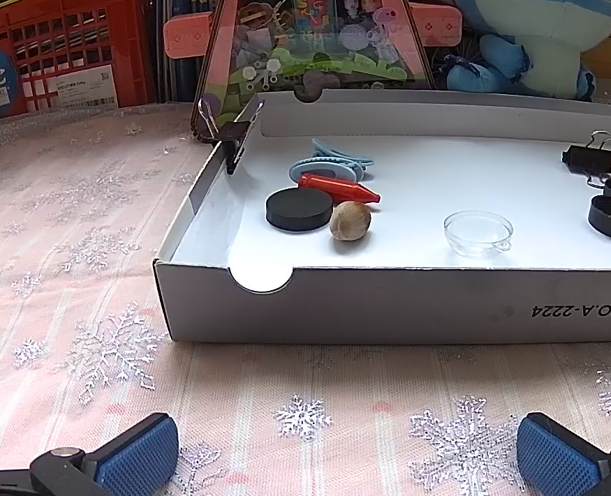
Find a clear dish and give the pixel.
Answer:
[478, 230]

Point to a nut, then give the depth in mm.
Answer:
(350,219), 229 mm

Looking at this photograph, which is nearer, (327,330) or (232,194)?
(327,330)

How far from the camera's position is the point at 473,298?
0.164m

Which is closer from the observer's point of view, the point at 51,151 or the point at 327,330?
the point at 327,330

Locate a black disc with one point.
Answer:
[295,209]

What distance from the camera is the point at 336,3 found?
1.134 feet

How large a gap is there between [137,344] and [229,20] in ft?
0.808

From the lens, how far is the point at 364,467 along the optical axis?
5.49 inches

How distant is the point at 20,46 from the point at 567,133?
1.584 feet

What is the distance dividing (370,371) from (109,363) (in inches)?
3.74

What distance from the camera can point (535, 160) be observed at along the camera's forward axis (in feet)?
1.048

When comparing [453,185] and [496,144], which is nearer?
[453,185]

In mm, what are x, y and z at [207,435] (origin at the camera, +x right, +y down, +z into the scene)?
(-31, 57, 152)

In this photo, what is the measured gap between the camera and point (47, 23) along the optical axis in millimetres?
409

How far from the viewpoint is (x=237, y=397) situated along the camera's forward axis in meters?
0.164

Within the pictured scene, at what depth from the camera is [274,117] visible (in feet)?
1.189

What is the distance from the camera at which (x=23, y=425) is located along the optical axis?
15.5cm

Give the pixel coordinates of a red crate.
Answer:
(26, 58)

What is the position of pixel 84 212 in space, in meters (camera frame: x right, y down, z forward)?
(-0.127, -0.022, 0.282)

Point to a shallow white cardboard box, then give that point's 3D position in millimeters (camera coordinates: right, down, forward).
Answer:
[494, 313], at (63, 22, 167)

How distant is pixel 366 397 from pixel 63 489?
0.106 meters
